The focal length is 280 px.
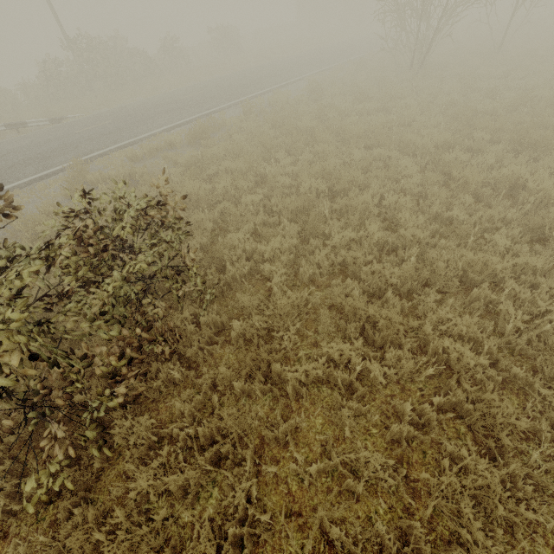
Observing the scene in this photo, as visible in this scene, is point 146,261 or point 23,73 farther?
point 23,73

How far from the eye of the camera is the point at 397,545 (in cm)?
244

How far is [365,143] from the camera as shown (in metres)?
8.77

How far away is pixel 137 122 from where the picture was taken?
13039 mm

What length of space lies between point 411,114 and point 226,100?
374 inches

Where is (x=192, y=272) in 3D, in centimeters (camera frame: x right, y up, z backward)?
(-116, 7, -381)

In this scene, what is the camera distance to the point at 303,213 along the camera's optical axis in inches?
247

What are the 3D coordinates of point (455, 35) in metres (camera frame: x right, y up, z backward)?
(14.53, 19.67, -22.52)

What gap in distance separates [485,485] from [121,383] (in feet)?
12.5

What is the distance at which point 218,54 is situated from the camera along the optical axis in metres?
27.2

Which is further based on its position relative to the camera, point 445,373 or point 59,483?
point 445,373

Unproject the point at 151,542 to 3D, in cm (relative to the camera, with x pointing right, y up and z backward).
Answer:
(-117, -247, -257)

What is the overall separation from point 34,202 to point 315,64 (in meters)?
19.8

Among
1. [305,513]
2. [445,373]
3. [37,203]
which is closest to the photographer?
[305,513]

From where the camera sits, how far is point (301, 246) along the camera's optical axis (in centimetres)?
564

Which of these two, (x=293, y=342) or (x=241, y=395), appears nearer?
(x=241, y=395)

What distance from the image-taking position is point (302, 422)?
3311mm

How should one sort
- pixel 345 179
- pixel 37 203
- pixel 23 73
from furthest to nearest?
1. pixel 23 73
2. pixel 37 203
3. pixel 345 179

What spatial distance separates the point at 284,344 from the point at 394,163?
6.40 meters

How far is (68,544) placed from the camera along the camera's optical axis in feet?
8.01

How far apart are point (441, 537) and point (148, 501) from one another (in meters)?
2.94

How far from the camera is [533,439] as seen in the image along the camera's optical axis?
9.93 feet
